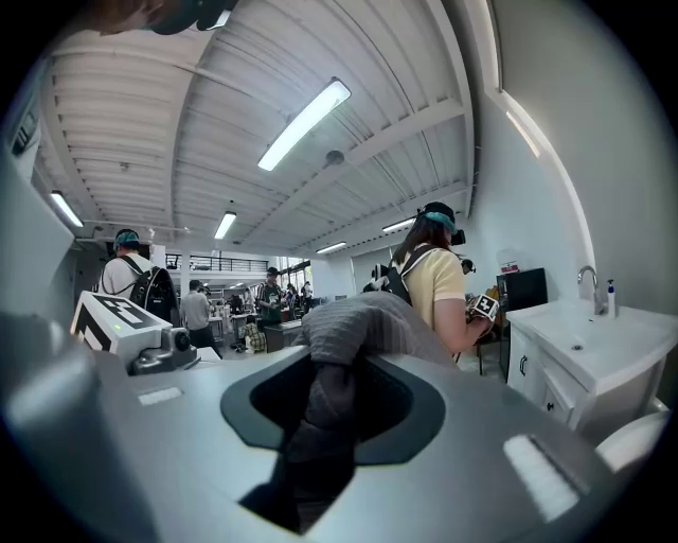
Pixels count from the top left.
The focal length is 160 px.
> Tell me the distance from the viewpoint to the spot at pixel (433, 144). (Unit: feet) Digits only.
5.4
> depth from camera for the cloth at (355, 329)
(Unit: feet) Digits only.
0.3
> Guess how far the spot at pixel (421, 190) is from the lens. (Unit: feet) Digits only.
9.0
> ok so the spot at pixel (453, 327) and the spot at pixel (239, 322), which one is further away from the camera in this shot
spot at pixel (239, 322)
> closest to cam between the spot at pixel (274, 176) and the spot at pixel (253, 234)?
spot at pixel (274, 176)
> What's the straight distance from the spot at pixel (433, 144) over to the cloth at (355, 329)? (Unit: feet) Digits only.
8.6
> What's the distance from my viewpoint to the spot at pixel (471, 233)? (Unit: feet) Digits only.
11.3
